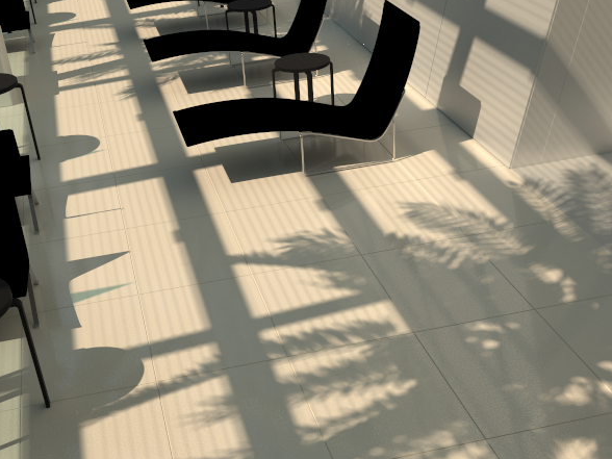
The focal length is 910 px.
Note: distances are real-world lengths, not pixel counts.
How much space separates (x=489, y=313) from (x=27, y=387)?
2.96 metres

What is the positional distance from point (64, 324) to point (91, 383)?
2.63 ft

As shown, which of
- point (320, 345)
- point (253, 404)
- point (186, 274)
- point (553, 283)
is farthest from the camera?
point (186, 274)

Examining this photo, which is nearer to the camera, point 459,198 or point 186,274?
point 186,274

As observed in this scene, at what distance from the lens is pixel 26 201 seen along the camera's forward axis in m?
8.07

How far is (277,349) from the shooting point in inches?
223

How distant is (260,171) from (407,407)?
147 inches

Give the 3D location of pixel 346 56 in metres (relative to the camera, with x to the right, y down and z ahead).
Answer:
(0.47, -2.00, 11.32)

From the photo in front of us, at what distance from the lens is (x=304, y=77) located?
10.6m

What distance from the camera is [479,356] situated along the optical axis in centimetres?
546

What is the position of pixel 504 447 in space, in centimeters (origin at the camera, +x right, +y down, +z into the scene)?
(105, 113, 468)

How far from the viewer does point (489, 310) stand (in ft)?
19.4

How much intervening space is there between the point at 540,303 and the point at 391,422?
1.59 metres

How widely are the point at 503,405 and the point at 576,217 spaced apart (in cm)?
250

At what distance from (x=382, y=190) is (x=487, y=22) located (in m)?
1.94

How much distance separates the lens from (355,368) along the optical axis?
5416 millimetres

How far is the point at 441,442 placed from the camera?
474 cm

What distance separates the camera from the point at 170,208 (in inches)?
304

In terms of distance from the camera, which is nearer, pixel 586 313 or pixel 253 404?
pixel 253 404

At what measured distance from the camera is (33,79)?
11422 millimetres

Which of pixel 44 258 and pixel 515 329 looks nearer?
pixel 515 329

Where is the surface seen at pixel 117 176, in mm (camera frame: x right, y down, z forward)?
(-1723, -470, 8446)

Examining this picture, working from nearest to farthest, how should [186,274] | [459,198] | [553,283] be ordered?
[553,283] → [186,274] → [459,198]
